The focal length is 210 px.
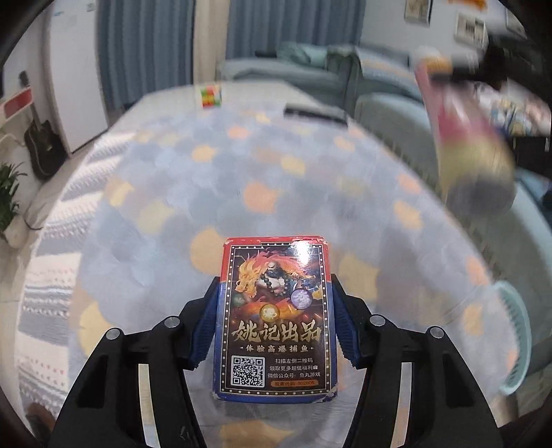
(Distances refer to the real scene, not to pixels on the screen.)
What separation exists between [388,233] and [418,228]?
0.060 metres

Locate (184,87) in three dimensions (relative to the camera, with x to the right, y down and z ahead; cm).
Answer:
(-43.4, -66.9, 77.9)

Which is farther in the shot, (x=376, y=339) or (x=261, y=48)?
(x=261, y=48)

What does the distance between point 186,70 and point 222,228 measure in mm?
2072

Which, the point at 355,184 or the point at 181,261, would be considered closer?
the point at 181,261

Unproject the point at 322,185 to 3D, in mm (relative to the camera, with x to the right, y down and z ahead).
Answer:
(66, -59, 289)

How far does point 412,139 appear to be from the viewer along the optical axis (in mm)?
767

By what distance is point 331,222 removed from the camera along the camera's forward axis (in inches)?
9.49

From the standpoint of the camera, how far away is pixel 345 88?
1.103 m

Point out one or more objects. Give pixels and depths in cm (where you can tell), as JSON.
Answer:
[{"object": "bench", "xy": [214, 179], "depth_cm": 27.7}, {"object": "teal basket", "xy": [516, 339]}, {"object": "card box", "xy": [274, 315], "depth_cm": 9.2}]

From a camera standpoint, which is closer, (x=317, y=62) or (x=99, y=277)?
(x=99, y=277)

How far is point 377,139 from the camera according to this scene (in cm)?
99.1

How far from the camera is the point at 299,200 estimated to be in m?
0.263

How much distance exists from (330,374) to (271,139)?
14.85 inches

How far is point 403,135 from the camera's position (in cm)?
81.4

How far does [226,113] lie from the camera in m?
0.444

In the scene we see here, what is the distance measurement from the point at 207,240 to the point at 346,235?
0.494 ft

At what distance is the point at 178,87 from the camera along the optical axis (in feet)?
5.083
